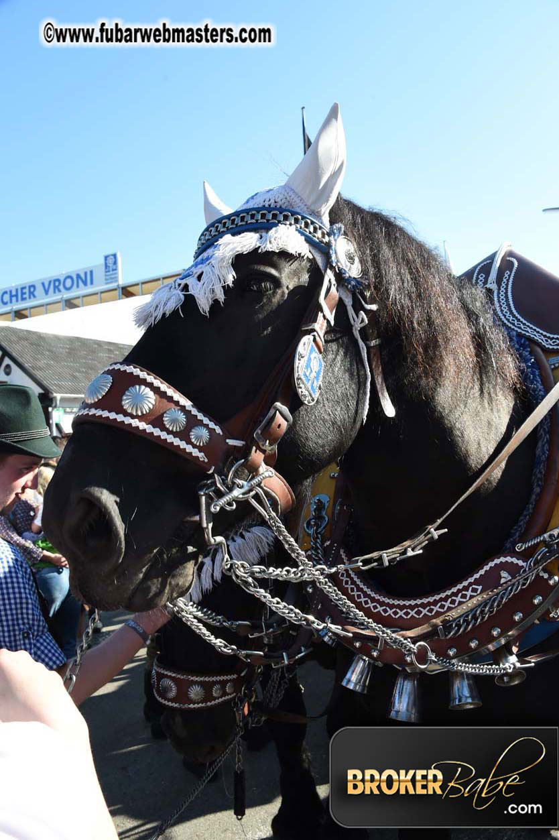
In this image, the depth of the silver chain at column 80, row 653 is roughly 112 cm.
In the real world, the longest dimension of the brass bell at column 405, row 698 is about 7 cm.
From the viewpoint of this photo, the white fringe tassel at column 218, row 271 is 100 cm away.
